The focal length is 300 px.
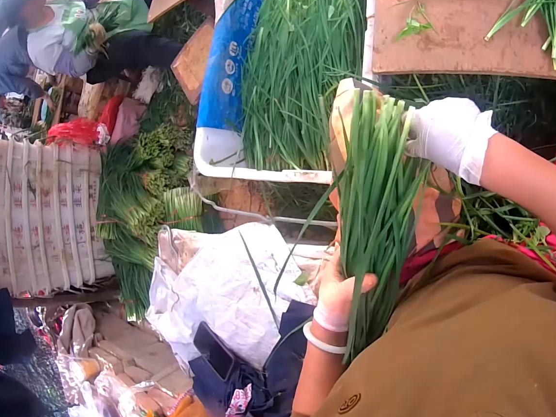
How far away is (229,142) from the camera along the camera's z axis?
83.0 centimetres

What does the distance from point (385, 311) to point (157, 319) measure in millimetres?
713

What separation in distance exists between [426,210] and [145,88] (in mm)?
1432

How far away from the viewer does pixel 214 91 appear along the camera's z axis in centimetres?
76.6

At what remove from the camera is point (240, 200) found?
3.710 ft

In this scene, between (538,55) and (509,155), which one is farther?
(538,55)

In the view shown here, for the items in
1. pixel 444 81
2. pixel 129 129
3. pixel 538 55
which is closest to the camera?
pixel 538 55

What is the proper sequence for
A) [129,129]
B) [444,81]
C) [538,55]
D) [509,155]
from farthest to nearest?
[129,129] → [444,81] → [538,55] → [509,155]

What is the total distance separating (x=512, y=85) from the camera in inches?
20.68

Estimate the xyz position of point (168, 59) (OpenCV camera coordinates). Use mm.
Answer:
(-505, -617, 1115)

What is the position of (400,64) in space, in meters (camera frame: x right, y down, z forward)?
(0.200, -0.246, 0.434)

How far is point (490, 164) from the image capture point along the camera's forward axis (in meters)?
0.23

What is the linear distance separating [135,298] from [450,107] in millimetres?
1364

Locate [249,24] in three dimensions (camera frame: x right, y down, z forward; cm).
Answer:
(-11.9, -57.3, 82.0)

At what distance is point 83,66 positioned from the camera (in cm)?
98.5

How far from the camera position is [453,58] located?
38.4cm

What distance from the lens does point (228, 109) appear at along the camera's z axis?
82.4cm

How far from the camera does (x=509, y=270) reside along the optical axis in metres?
0.28

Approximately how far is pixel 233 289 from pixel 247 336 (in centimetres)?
10.8

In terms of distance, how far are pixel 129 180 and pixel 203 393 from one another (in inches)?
36.88

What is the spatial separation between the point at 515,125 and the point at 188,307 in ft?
3.03

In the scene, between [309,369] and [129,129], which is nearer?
[309,369]
